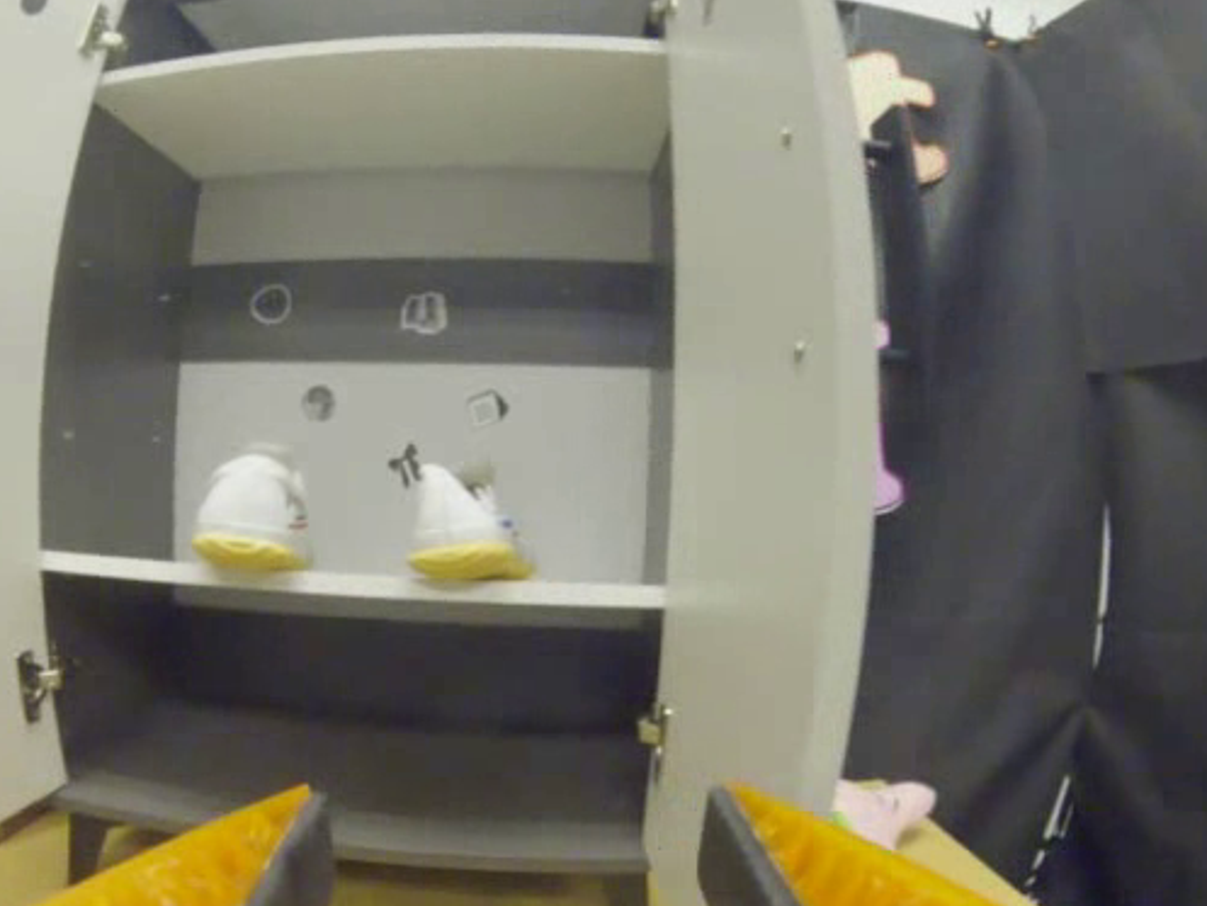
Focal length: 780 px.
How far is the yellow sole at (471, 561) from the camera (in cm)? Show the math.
Physical size ≈ 7.7 cm
Endpoints: (409, 561), (528, 561)
Size in pixels = 528 - 409 = 119 px
Depth = focal length × physical size / size in pixels = 780 × 7.7 / 119 = 50.5 cm
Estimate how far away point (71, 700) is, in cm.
55.8
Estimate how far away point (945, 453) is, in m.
0.96
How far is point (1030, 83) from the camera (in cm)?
93.5
